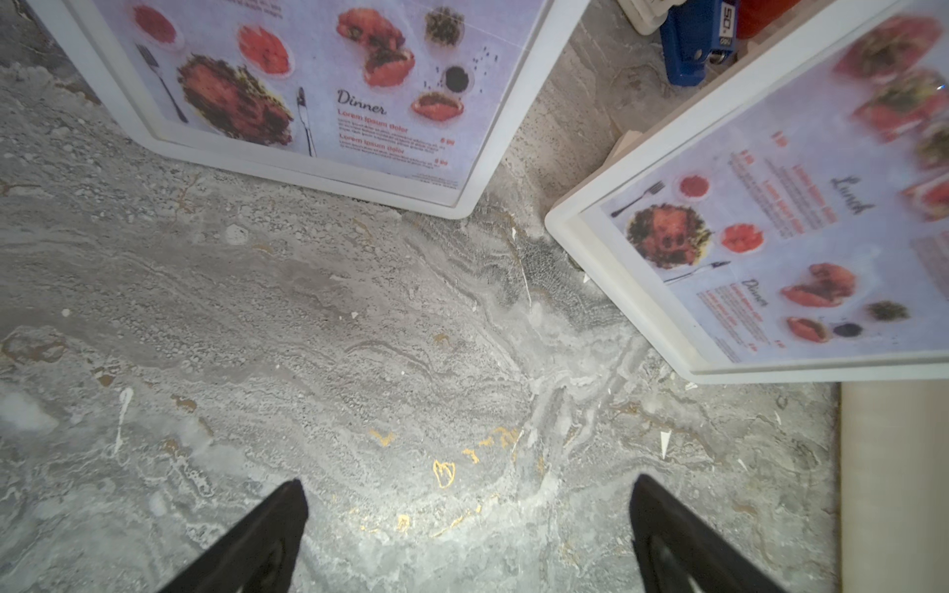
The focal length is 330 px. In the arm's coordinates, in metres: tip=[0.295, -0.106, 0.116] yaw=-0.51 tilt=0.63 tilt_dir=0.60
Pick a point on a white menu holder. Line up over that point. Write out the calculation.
White menu holder: pixel (832, 23)
Spot straight below the gripper: (413, 411)
Gap right in the image ≈ 0.112 m
Gap up in the image ≈ 0.134 m
Image right, in the arm's axes = (cos(yaw), sin(yaw)) = (cos(-0.51), sin(-0.51)) = (0.873, -0.488)
Image up, in the arm's axes = (-sin(yaw), cos(yaw)) = (0.488, 0.873)
Move = gap right × image right + gap up × image up = 0.112 × (0.873, -0.488) + 0.134 × (0.488, 0.873) = (0.163, 0.062) m
Target = tip + move = (0.295, -0.106) + (0.163, 0.062) = (0.458, -0.044) m
Length of the move = √(0.163² + 0.062²) = 0.174 m
Already lined up (within 0.02 m)? 0.174 ≥ 0.02, so no
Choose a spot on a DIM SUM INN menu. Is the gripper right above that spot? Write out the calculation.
DIM SUM INN menu: pixel (367, 87)
Spot straight below the gripper: (413, 411)
Gap right in the image ≈ -0.029 m
Gap up in the image ≈ 0.130 m
Image right, in the arm's axes = (cos(yaw), sin(yaw)) = (cos(-0.51), sin(-0.51)) = (0.873, -0.488)
Image up, in the arm's axes = (-sin(yaw), cos(yaw)) = (0.488, 0.873)
Move = gap right × image right + gap up × image up = -0.029 × (0.873, -0.488) + 0.130 × (0.488, 0.873) = (0.038, 0.128) m
Target = tip + move = (0.295, -0.106) + (0.038, 0.128) = (0.333, 0.022) m
Length of the move = √(0.038² + 0.128²) = 0.134 m
Lined up (within 0.02 m)? 0.134 ≥ 0.02, so no
